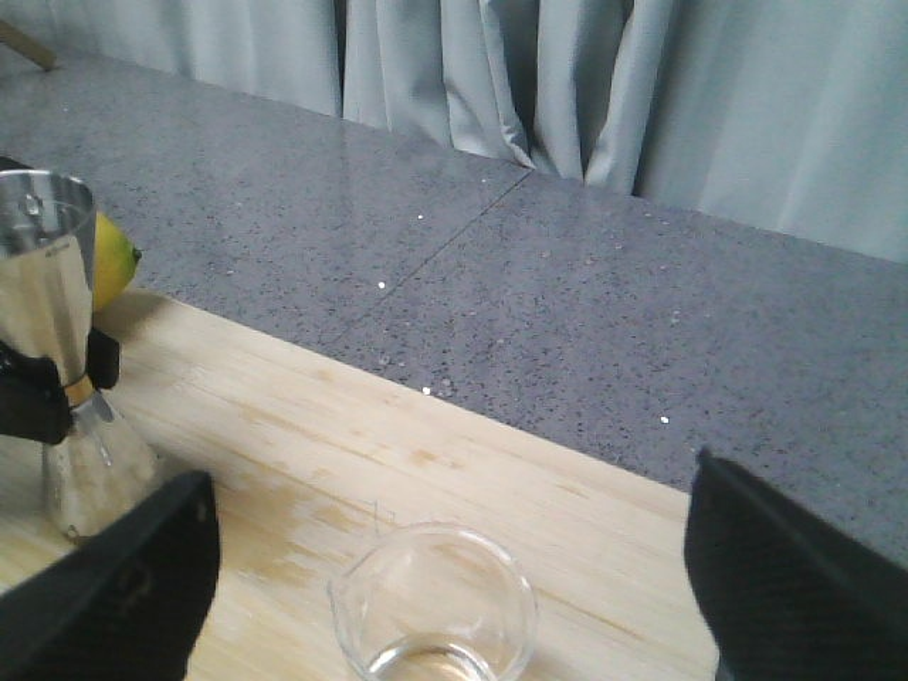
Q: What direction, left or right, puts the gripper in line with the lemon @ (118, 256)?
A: left
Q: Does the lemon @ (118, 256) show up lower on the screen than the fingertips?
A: no
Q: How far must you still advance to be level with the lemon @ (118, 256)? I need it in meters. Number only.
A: 0.223
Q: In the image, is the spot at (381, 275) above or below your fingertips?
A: above
